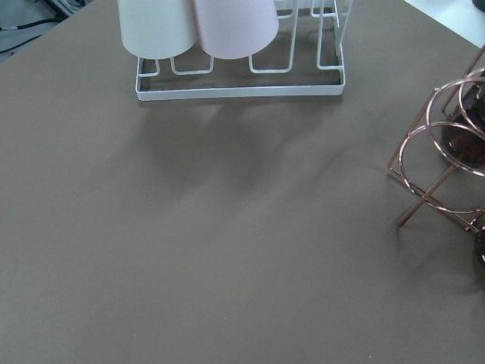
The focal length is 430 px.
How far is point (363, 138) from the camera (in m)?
0.442
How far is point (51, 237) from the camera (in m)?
0.436
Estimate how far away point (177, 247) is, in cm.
41.6
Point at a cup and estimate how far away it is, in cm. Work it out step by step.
Position in the image: (158, 28)
Edge pixels: (120, 29), (195, 29)
Span in the image = 195 − 120 = 75 px
Actual span ≈ 7.0 cm
Distance from the camera = focal length × actual span ÷ span in the image = 430 × 7.0 ÷ 75 = 40.1 cm
